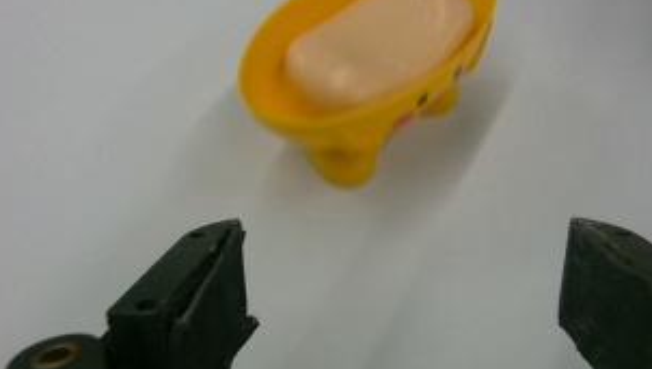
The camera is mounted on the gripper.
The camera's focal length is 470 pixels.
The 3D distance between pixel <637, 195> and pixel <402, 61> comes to 128 millimetres.
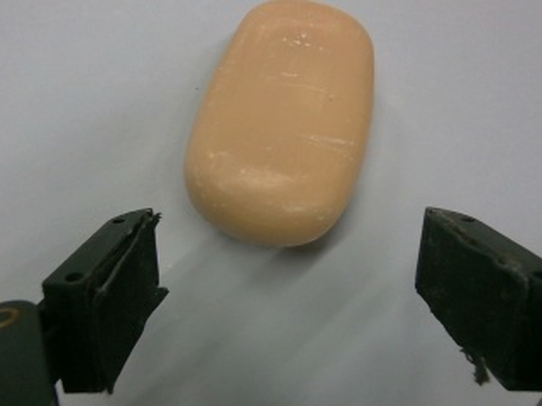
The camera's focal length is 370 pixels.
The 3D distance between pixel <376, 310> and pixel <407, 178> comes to 53 millimetres.
